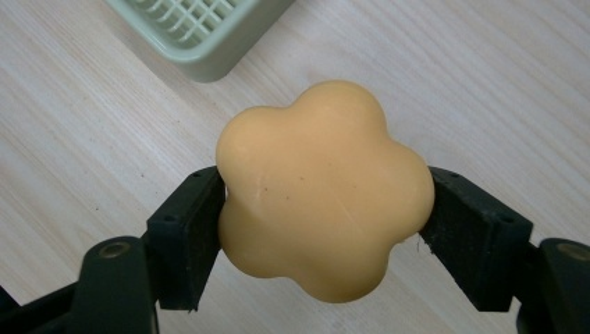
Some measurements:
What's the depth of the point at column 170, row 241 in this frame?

6.5 cm

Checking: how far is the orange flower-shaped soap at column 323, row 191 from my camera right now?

7.2 cm

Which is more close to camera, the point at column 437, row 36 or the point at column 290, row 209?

The point at column 290, row 209

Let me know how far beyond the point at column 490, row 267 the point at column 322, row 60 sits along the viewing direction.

11.9 cm

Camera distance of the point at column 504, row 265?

6.7 cm

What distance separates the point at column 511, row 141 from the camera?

17.9 cm

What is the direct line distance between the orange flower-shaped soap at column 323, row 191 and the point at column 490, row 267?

4.1 cm

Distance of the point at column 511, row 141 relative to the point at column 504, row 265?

14.5 cm

